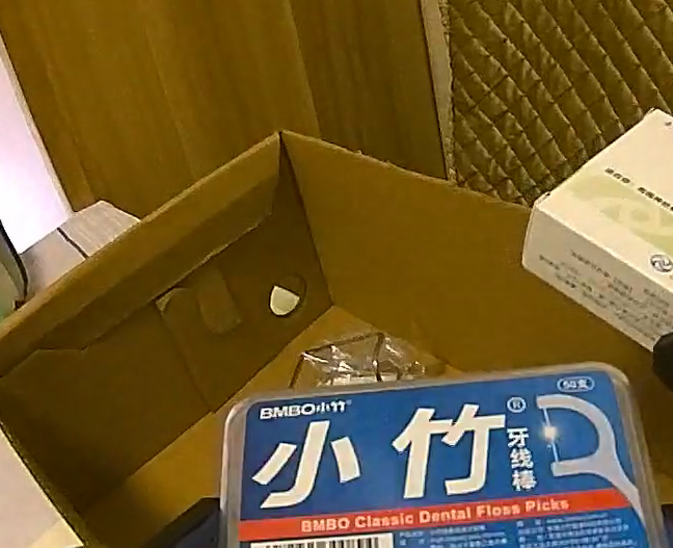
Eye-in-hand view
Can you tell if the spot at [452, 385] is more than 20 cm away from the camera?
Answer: no
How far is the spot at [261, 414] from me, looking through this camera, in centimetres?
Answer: 14.9 cm
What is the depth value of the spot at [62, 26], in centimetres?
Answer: 61.4 cm
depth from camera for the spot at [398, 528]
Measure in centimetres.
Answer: 12.9 cm
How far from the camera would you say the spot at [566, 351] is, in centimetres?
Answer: 34.5 cm
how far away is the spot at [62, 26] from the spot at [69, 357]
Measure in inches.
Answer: 14.5 in
